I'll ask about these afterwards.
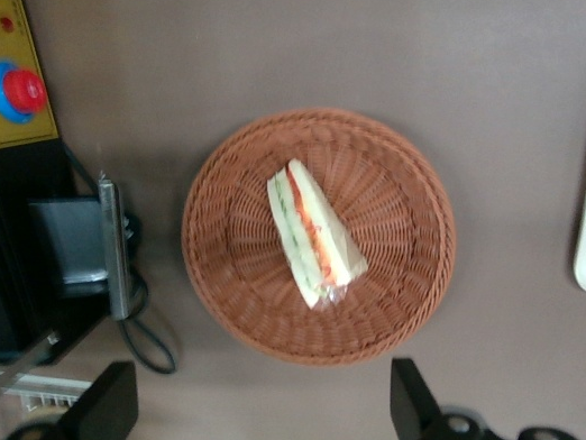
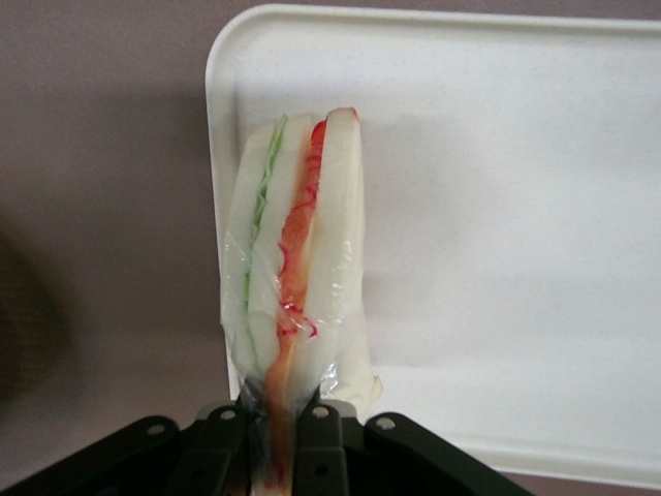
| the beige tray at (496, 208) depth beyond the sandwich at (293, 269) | 7.9 cm |
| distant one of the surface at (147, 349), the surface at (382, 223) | the surface at (147, 349) |
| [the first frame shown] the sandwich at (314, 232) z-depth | 41.8 cm |
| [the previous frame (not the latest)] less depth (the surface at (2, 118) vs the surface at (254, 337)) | the surface at (2, 118) |
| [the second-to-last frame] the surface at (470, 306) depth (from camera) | 52.0 cm |
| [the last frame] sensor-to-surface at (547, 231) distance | 21.1 cm |
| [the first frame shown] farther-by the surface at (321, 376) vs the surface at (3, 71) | 14.7 cm |
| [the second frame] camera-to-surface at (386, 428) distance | 10.8 cm |
